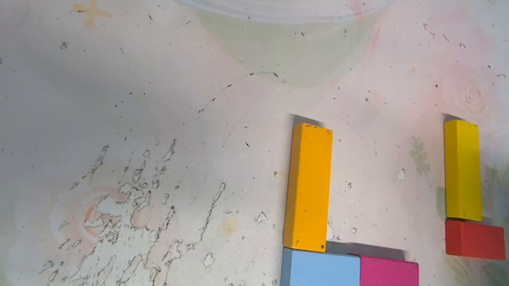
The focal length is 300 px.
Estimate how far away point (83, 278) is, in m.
0.186
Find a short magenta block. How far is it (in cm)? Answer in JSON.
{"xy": [388, 278], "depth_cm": 24.2}
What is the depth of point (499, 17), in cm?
37.5
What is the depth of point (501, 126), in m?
0.342
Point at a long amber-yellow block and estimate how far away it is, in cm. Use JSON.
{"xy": [307, 214], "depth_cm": 22.6}
